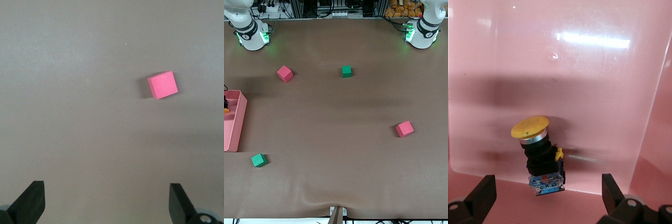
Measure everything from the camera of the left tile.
Input: What is the depth gap between the gripper fingertips and the red cube at column 162, row 85, along the approach direction only, in m?
Output: 0.408 m
Input: the move, not forward, that aims the claw at the red cube at column 162, row 85, in m?
Output: right 0.121 m, then up 0.103 m
